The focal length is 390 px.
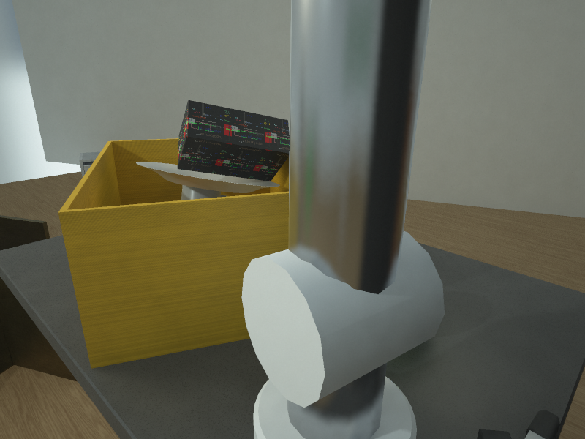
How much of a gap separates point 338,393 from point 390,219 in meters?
0.125

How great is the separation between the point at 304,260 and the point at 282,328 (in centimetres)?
4.7

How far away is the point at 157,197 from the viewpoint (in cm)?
75.7

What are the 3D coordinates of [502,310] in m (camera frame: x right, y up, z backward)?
(0.272, -0.118, -0.511)

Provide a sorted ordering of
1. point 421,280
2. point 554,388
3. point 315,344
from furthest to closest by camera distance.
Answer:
point 554,388 → point 421,280 → point 315,344

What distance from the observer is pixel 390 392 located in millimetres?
332

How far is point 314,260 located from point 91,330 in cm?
27.6

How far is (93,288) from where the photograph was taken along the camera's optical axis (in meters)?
0.378

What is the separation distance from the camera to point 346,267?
231 millimetres

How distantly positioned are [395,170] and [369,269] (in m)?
0.060

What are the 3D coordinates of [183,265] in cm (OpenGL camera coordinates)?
(-11.0, -4.6, -39.9)

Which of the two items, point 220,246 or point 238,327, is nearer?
point 220,246

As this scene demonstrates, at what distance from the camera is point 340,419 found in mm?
273

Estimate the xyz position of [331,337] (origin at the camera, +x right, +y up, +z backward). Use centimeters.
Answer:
(2.2, -6.5, -21.8)

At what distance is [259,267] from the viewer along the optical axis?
0.259 metres

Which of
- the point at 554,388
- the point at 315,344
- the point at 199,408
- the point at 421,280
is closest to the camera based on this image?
the point at 315,344

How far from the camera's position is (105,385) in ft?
1.257

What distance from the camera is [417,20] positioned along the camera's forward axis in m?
0.193

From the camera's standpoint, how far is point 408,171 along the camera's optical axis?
0.228 meters

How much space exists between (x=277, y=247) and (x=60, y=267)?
39.6cm

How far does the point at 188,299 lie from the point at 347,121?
0.285 meters

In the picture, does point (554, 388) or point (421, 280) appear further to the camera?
point (554, 388)
